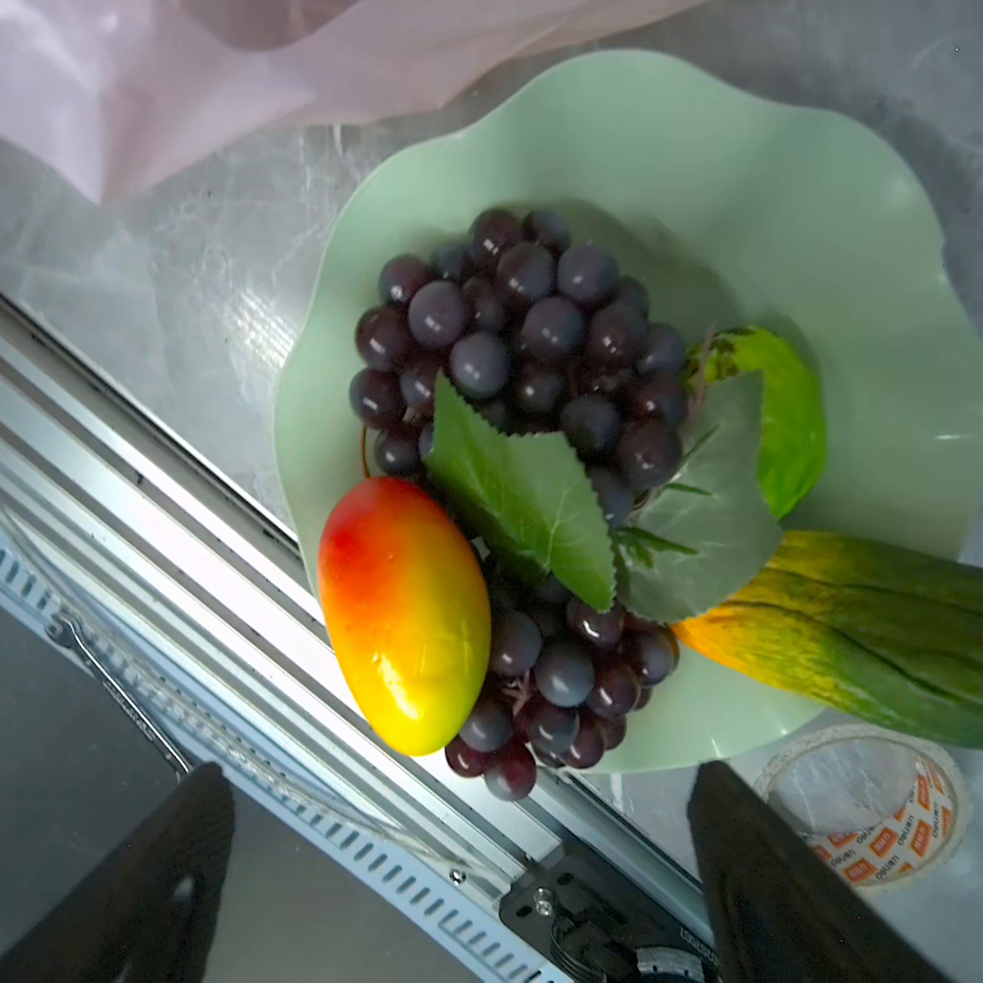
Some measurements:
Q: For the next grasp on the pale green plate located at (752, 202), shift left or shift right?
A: right
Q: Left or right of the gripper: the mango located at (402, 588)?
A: left
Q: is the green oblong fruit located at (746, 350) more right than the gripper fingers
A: yes
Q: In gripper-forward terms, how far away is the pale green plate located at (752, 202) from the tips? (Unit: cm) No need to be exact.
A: 12 cm
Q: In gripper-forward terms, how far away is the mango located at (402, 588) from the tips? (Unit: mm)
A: 58 mm
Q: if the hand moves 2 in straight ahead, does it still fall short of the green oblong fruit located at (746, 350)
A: yes
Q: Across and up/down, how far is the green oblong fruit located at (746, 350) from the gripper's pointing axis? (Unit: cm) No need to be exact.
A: right by 8 cm; up by 5 cm
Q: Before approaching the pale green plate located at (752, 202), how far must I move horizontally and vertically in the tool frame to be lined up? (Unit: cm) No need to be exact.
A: right by 8 cm; up by 8 cm
